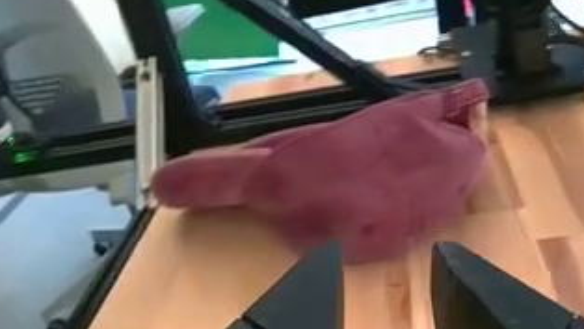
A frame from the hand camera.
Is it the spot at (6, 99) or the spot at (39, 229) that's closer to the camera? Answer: the spot at (6, 99)
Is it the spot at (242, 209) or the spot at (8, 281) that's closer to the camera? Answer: the spot at (242, 209)
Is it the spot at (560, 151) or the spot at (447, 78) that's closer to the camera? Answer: the spot at (560, 151)
